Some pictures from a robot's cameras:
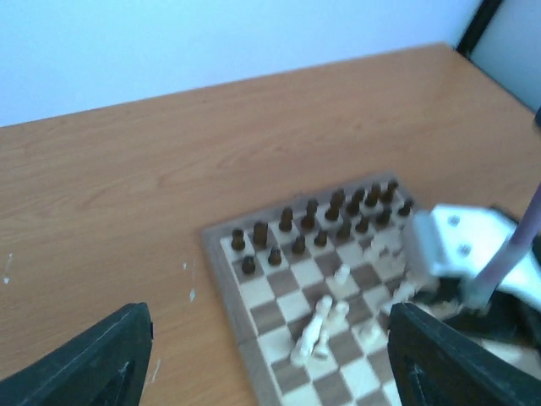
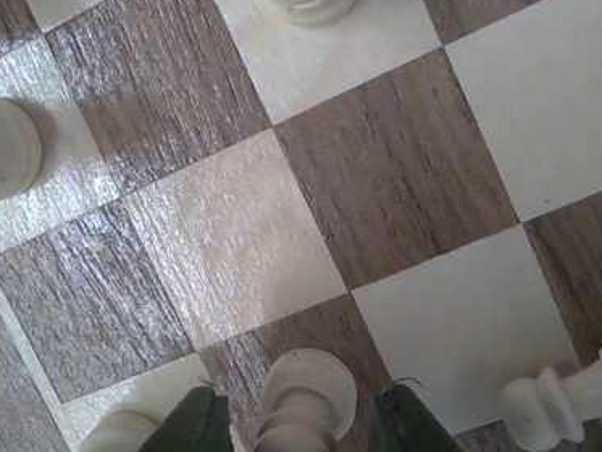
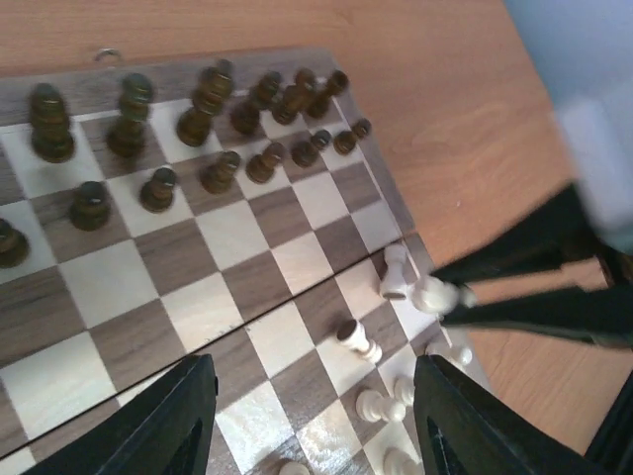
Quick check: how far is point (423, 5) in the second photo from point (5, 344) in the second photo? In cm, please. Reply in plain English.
approx 9.7 cm
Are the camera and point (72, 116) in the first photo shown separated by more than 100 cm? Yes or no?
No.
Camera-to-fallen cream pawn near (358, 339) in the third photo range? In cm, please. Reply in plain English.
The camera is 20.7 cm from the fallen cream pawn near (358, 339) in the third photo.
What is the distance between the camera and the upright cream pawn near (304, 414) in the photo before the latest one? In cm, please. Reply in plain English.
9.3 cm from the camera.
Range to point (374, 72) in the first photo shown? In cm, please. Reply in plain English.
Approximately 66.6 cm.
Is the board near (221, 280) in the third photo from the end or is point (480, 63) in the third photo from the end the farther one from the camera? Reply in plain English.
It's point (480, 63) in the third photo from the end.
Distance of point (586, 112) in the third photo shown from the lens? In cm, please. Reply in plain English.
Somewhere near 9.5 cm.
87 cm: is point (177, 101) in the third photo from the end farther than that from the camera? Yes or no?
No.
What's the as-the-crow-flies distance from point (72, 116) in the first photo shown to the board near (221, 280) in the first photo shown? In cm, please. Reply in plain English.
About 40.2 cm.
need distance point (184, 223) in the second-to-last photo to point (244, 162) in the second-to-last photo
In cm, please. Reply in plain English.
About 1.5 cm, straight-line.
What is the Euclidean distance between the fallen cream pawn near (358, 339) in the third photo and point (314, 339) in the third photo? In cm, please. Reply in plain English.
About 2.4 cm.
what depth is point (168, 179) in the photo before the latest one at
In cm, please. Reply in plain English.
The camera is 10.8 cm from point (168, 179) in the photo before the latest one.
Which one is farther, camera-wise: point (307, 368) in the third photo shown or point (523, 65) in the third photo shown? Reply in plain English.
I think point (523, 65) in the third photo shown.
